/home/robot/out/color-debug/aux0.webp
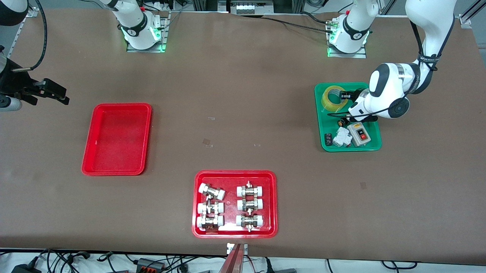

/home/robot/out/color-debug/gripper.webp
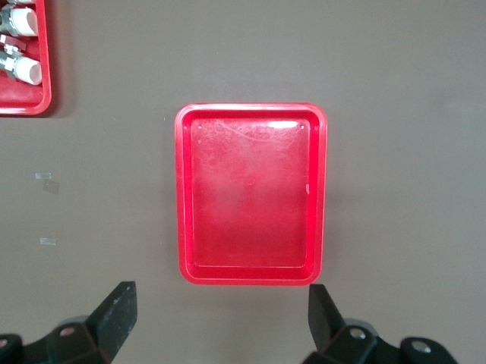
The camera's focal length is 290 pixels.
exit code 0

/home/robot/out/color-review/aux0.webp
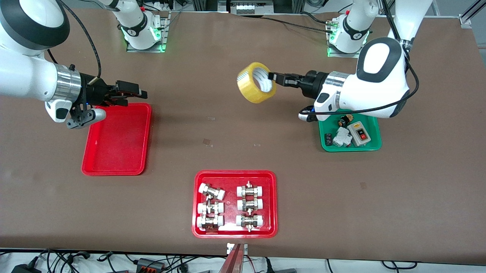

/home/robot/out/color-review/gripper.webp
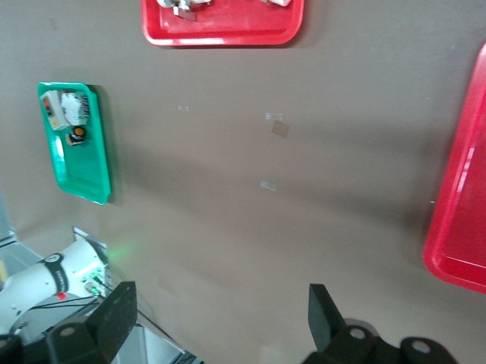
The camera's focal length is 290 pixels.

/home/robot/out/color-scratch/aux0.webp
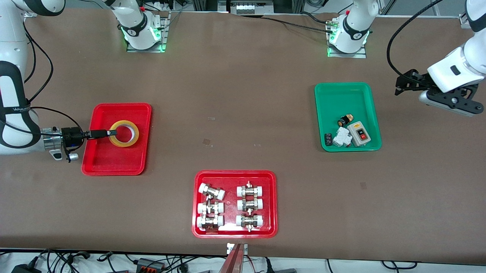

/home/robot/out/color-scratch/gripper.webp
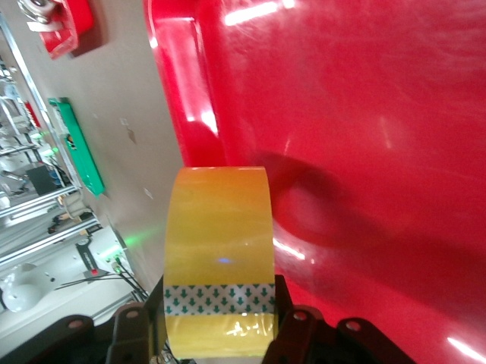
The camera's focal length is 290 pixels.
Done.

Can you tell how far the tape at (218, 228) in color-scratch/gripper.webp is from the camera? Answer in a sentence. Measured from the camera, the tape at (218, 228) in color-scratch/gripper.webp is 13.2 cm away.
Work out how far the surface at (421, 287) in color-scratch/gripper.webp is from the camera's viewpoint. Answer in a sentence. The surface at (421, 287) in color-scratch/gripper.webp appears at a camera distance of 14.8 cm.
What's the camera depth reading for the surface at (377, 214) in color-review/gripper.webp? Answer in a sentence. The depth of the surface at (377, 214) in color-review/gripper.webp is 46.8 cm.
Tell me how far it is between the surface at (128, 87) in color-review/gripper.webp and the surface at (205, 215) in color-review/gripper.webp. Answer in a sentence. The 3D distance between the surface at (128, 87) in color-review/gripper.webp and the surface at (205, 215) in color-review/gripper.webp comes to 35.2 cm.
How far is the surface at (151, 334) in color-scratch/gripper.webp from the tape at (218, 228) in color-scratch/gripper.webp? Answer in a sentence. The tape at (218, 228) in color-scratch/gripper.webp lies at a distance from the surface at (151, 334) in color-scratch/gripper.webp of about 5.0 cm.
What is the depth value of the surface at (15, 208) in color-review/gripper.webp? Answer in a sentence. From where the picture was taken, the surface at (15, 208) in color-review/gripper.webp is about 129.2 cm away.
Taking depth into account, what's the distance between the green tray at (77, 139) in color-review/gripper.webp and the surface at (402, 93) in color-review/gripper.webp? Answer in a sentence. Taking depth into account, the green tray at (77, 139) in color-review/gripper.webp and the surface at (402, 93) in color-review/gripper.webp are 80.8 cm apart.
